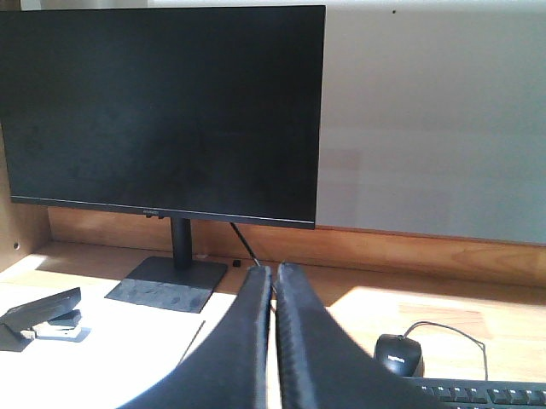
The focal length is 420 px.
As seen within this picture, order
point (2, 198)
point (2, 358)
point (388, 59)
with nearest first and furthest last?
point (2, 358) < point (2, 198) < point (388, 59)

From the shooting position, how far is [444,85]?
1144 mm

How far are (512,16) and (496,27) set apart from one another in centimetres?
4.1

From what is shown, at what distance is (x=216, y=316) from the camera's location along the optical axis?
26.82 inches

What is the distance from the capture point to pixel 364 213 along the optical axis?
4.306 feet

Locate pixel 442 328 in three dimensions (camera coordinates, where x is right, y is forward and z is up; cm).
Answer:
(25.5, 65.1, -20.9)

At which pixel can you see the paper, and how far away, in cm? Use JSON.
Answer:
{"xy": [128, 354], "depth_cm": 58.5}

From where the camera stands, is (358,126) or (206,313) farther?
(358,126)

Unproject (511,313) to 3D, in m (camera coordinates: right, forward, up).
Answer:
(0.378, 0.686, -0.196)

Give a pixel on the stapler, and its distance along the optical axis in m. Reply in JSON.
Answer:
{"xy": [39, 317], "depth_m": 0.586}

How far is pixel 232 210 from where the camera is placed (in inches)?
25.81

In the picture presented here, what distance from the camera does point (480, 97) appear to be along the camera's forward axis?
3.724 ft

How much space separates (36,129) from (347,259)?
1.950 feet

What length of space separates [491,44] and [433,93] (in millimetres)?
176

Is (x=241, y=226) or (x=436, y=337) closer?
(x=436, y=337)

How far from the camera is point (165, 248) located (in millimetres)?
902

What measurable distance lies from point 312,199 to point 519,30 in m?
0.833

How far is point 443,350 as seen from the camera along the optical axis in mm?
603

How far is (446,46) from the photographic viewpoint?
1.115 metres
